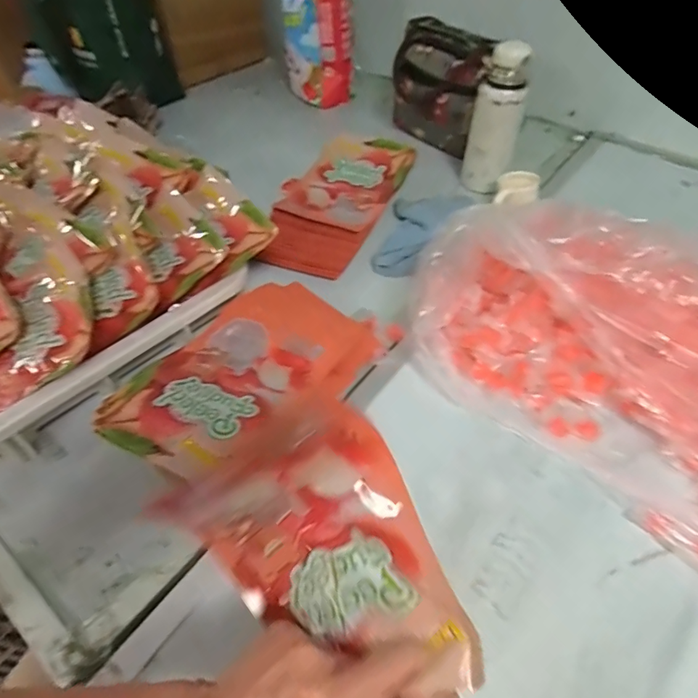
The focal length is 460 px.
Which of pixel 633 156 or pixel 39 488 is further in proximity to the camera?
pixel 633 156

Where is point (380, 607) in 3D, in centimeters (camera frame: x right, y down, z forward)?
(2.0, 16.0, 28.7)

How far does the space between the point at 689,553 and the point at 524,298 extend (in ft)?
0.957

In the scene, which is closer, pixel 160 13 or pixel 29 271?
pixel 29 271

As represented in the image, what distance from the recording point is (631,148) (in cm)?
89.5

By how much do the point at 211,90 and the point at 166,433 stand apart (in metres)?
1.003

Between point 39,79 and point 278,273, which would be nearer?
point 278,273

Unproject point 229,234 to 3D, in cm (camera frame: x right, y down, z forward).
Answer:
(-14.9, -14.2, 57.2)

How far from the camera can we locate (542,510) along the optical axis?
445 mm

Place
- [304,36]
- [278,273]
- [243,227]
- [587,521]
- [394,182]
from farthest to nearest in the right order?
[304,36] → [394,182] → [278,273] → [243,227] → [587,521]

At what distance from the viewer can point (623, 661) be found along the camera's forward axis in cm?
36.9

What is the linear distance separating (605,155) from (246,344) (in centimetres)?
78.5

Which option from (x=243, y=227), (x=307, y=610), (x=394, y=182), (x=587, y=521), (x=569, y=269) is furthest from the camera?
(x=394, y=182)

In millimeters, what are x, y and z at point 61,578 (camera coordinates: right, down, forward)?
(-249, 198, 399)

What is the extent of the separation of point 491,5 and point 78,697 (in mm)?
1781

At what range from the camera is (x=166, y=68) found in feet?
3.308

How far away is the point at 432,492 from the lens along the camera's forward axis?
1.496 ft

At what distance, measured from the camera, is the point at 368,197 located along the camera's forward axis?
746 mm

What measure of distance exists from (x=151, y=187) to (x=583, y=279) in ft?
1.788

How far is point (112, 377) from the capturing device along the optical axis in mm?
532

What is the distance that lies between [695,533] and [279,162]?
1.132 metres

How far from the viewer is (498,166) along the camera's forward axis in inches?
30.43

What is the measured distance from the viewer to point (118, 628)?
1.247 feet
